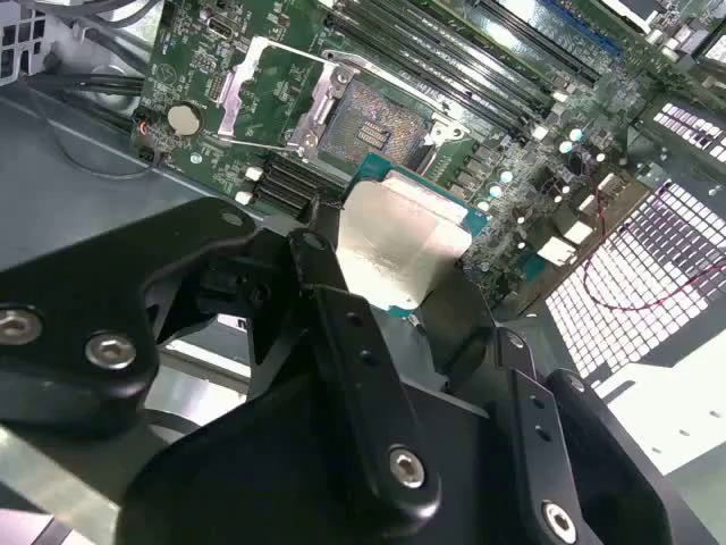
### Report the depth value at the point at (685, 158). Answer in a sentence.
The point at (685, 158) appears at a camera distance of 10.2 in.

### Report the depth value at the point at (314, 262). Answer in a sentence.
The point at (314, 262) appears at a camera distance of 4.0 in.

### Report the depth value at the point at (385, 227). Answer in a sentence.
The point at (385, 227) appears at a camera distance of 5.5 in.

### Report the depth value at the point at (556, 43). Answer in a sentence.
The point at (556, 43) appears at a camera distance of 10.2 in.

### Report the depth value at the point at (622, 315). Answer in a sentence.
The point at (622, 315) appears at a camera distance of 10.3 in.

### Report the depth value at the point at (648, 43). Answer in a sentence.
The point at (648, 43) appears at a camera distance of 8.0 in.

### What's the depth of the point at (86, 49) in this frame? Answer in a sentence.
The picture puts the point at (86, 49) at a depth of 11.3 in.

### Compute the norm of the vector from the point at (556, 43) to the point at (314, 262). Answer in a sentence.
The direct distance between the point at (556, 43) and the point at (314, 262) works out to 9.4 in.

